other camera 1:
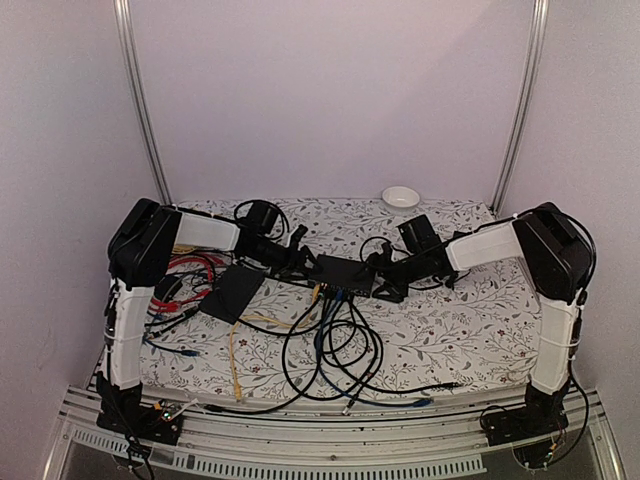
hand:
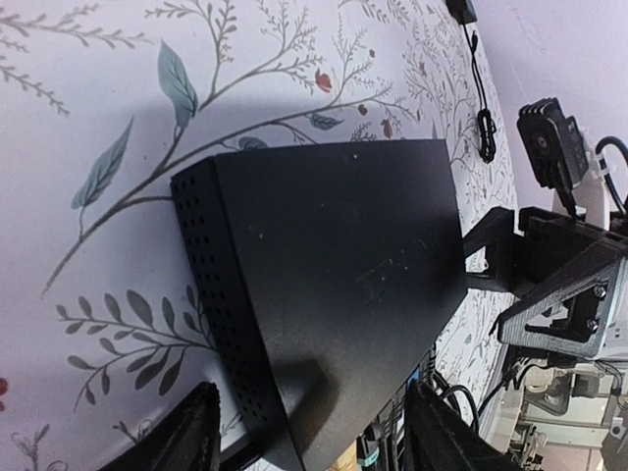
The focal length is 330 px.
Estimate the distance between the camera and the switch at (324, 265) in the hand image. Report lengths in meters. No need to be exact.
0.10

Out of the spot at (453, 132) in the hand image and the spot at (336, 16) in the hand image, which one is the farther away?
spot at (453, 132) in the hand image

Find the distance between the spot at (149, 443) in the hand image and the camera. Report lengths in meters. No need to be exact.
0.06

